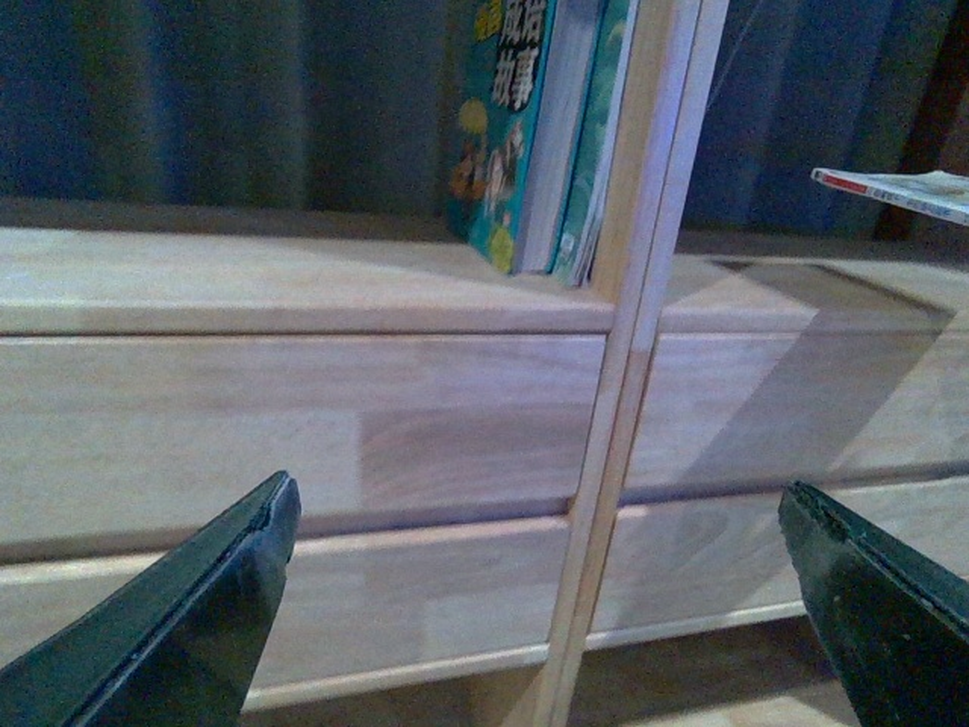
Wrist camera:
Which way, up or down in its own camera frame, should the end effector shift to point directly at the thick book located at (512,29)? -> up
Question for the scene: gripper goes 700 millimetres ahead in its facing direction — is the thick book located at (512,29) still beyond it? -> no
